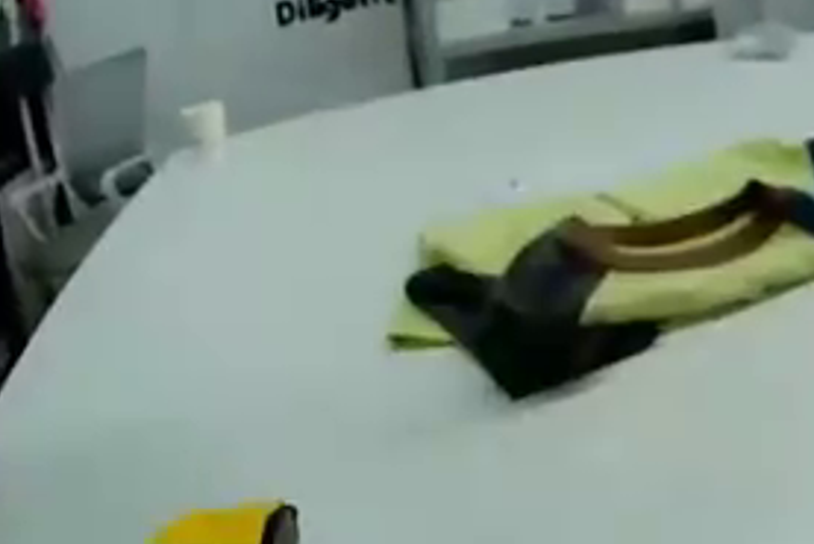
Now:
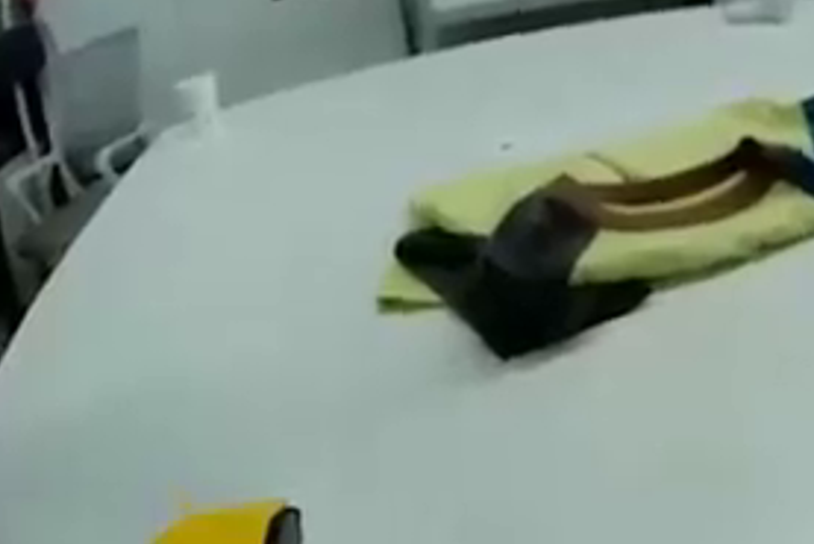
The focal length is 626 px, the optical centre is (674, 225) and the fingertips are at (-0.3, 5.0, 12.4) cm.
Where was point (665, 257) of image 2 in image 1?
[674, 298]
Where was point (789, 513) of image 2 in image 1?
out of view
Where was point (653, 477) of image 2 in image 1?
[664, 515]
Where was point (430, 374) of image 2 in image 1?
[439, 411]
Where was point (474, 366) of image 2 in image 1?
[484, 403]
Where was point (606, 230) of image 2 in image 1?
[616, 272]
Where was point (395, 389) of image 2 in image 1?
[403, 423]
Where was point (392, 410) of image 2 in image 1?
[402, 445]
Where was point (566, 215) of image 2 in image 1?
[576, 256]
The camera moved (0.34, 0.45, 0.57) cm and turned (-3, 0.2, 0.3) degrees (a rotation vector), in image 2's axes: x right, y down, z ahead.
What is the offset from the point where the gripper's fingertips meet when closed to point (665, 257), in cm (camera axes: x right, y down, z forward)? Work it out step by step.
Match in image 1: (674, 298)
Lens distortion: small
Corrected for the turn = (674, 298) rotated by (3, -0.2, -0.3) degrees = (672, 265)
Shift in y = 265 − 257 = 8 px, too small to triangulate
Depth by eye ≈ 33.3 cm
Right of the camera = (x − centre x) × depth ÷ focal length = (665 − 674) × 33.3 ÷ 626 = -0.5 cm
Down from the camera = (y − centre y) × depth ÷ focal length = (257 − 225) × 33.3 ÷ 626 = 1.7 cm
From the fingertips = (right, down, depth) − fingertips = (-0.5, 1.7, 33.3) − (-0.3, 5.0, 12.4) = (-0.2, -3.3, 20.9) cm
Would the fingertips close on that exact spot? no
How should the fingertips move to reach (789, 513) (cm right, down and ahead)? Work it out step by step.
Match in image 1: out of view, so can't triangulate
Depth by eye ≈ 19.8 cm
Right of the camera ≈ 4.0 cm
Down from the camera ≈ 10.0 cm
From the fingertips = (right, down, depth) − fingertips = (4.0, 10.0, 19.8) − (-0.3, 5.0, 12.4) = (4.3, 5.0, 7.4) cm
Would the fingertips close on that exact spot? no
